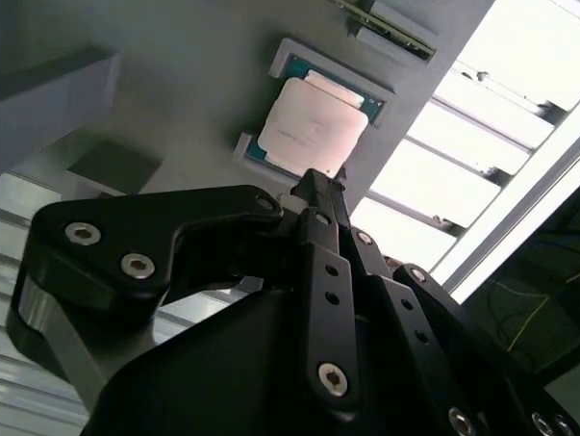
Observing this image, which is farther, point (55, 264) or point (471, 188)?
point (471, 188)

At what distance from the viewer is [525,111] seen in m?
0.191

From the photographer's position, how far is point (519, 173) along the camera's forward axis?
0.684ft

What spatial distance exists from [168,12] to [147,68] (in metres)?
0.028

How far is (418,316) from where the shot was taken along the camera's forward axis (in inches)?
3.60

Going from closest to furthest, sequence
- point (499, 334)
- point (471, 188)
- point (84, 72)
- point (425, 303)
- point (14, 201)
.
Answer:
point (425, 303)
point (84, 72)
point (471, 188)
point (14, 201)
point (499, 334)

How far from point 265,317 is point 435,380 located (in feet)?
0.115

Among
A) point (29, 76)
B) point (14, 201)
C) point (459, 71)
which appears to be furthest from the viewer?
point (14, 201)

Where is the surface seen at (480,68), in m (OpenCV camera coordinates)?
(0.092, -0.072, 0.181)

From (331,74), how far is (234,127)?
58mm

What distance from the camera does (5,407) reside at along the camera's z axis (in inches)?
14.56

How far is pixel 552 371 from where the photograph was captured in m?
1.565

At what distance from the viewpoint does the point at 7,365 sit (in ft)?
1.088

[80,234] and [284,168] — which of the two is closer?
[80,234]

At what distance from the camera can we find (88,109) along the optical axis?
17.5 cm

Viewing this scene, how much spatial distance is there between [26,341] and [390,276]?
0.299 feet

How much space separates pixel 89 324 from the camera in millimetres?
69

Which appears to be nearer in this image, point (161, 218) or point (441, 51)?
point (161, 218)

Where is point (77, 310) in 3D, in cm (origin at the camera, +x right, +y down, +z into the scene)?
(-3.9, 1.7, 6.9)

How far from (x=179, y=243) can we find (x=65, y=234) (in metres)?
0.024

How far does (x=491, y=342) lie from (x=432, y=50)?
0.108 m

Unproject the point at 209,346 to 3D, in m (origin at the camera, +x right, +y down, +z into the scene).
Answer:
(-0.014, 0.023, 0.067)

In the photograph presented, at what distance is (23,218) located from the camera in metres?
0.244
